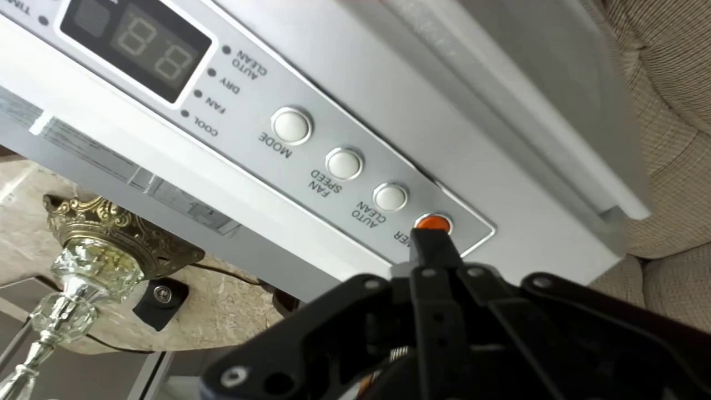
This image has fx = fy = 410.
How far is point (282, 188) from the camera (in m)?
0.18
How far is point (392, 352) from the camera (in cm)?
12.5
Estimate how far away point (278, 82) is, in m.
0.15
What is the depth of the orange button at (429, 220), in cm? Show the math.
Physical span ≈ 1.6 cm
Edge pixels: (417, 219), (451, 224)
Span in pixels = √((451 - 417)² + (224 - 219)²) = 34 px
Distance = focal length · physical span / span in pixels = 410 · 1.6 / 34 = 19.3 cm
